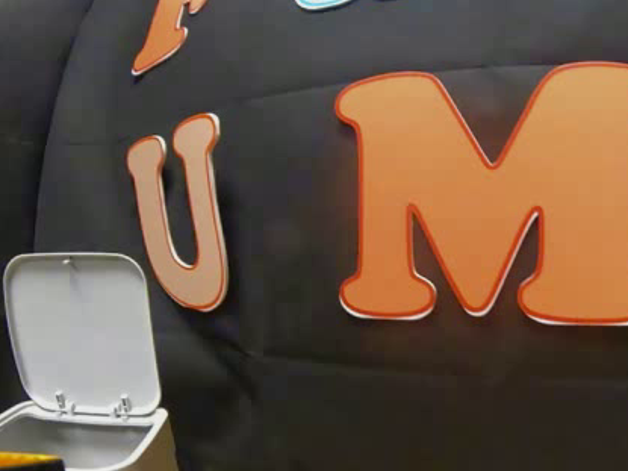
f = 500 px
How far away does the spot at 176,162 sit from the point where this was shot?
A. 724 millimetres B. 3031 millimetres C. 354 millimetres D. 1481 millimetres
A
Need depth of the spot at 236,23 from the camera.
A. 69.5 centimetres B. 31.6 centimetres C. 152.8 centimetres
A
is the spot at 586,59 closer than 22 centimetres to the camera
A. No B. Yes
A
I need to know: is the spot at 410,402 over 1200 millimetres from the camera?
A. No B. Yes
A
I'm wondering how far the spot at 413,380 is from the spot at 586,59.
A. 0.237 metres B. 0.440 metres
B
